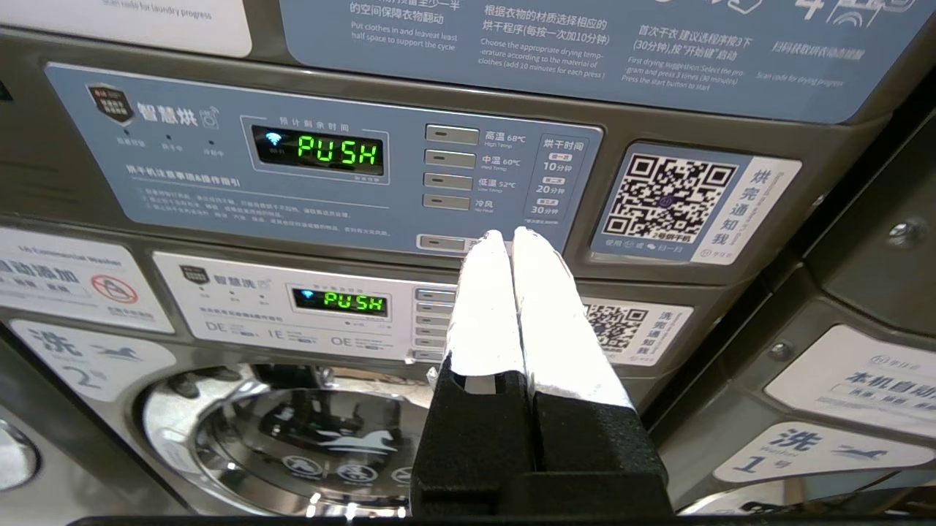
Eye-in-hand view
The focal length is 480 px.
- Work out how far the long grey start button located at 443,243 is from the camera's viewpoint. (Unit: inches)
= 12.1
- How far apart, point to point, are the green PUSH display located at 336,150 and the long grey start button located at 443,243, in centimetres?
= 8.8
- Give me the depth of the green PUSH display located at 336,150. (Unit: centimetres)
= 26.0
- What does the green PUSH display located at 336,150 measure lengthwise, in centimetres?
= 7.1
